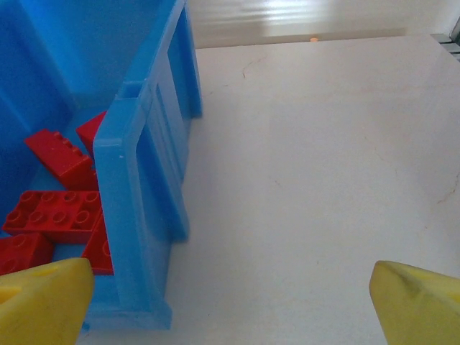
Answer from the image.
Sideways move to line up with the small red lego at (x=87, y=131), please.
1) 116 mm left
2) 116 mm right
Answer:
1
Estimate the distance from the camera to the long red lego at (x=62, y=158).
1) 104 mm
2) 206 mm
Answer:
2
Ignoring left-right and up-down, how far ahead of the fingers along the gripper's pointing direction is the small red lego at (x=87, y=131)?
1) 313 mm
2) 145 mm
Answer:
2
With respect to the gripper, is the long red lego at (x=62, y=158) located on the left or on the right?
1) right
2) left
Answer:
2
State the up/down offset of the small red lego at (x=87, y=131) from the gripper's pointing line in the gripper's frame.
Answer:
1 mm up
